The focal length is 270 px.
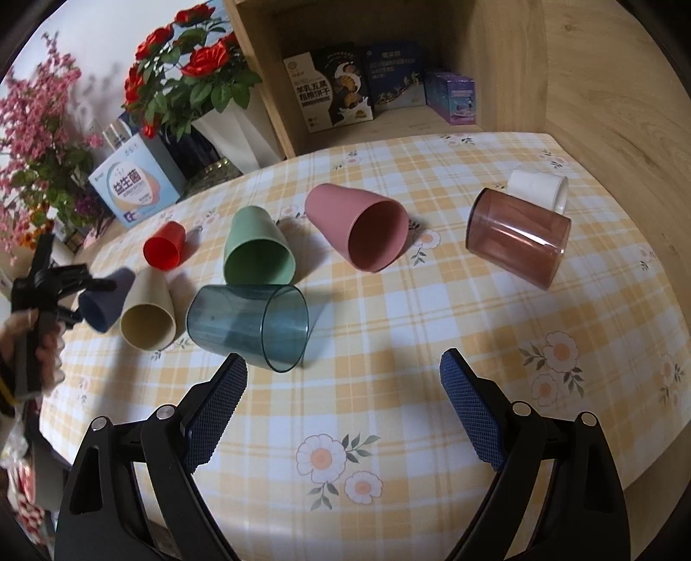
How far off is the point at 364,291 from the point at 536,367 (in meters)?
0.17

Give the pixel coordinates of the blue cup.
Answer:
(106, 300)

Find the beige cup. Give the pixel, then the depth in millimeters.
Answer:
(149,317), 280 millimeters

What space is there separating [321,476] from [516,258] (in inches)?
9.33

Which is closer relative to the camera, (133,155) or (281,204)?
(281,204)

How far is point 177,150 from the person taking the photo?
1.932ft

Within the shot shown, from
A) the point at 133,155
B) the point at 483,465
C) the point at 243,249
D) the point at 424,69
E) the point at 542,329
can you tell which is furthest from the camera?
the point at 424,69

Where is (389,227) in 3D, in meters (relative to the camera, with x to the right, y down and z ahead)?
(0.048, -0.060, 0.261)

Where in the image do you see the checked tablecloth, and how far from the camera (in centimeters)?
(389,367), 20.0 centimeters

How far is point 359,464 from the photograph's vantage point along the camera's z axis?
0.525 ft

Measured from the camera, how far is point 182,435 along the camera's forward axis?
63 millimetres

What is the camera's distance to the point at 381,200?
21.2 cm

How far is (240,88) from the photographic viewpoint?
307 mm

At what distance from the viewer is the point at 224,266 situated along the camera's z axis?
232 mm

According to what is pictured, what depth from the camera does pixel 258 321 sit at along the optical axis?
0.17m

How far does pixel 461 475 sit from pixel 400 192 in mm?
319

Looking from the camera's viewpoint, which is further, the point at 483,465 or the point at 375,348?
the point at 375,348

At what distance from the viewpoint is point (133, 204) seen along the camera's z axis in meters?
0.58

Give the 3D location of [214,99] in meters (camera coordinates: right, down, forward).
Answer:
(-0.197, -0.292, 0.306)

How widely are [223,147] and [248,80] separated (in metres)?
0.18
